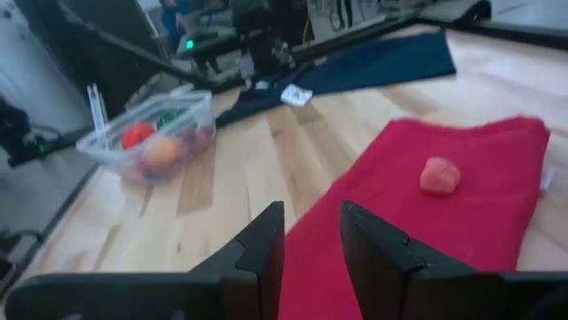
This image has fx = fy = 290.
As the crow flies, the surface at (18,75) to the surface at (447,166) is 3.808 m.
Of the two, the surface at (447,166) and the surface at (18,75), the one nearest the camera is the surface at (447,166).
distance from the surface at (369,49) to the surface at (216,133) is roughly 0.352 m
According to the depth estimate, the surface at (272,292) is 0.072 m from the camera.
